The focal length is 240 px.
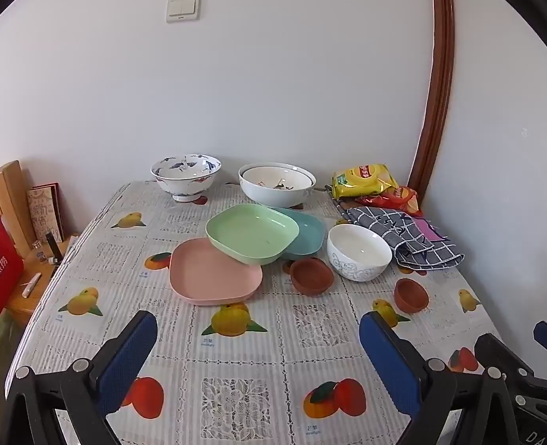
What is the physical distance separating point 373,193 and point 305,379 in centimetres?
52.0

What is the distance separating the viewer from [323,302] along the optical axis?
367 mm

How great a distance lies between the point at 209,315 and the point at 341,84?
688 mm

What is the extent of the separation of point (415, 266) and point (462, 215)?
0.340 m

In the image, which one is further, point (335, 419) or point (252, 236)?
point (252, 236)

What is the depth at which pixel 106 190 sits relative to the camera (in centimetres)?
66.3

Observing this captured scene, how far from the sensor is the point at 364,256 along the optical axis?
1.436 feet

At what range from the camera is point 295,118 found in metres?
0.660

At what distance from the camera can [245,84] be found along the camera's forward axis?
593 millimetres

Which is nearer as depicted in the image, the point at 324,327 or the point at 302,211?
the point at 324,327

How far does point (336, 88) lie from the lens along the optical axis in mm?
625

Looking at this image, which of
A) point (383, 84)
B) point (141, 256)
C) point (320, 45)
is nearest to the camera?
point (141, 256)

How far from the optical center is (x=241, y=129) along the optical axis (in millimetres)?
654

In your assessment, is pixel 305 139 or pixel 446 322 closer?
pixel 446 322

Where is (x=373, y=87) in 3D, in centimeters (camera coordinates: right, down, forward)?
(31.3, -42.4, 62.8)

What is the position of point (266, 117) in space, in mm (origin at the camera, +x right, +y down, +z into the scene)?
(-16, -300, 648)

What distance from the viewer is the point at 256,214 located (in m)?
0.469

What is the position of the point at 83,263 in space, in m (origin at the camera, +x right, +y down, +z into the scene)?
(-0.357, 0.070, 0.352)

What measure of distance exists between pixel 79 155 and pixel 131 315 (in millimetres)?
630

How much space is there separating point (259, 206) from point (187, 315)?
0.247 metres

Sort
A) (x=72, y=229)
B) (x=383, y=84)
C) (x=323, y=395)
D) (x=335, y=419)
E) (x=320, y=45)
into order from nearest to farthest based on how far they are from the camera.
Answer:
1. (x=335, y=419)
2. (x=323, y=395)
3. (x=320, y=45)
4. (x=383, y=84)
5. (x=72, y=229)

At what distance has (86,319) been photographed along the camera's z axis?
260 millimetres

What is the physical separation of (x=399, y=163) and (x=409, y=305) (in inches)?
22.78
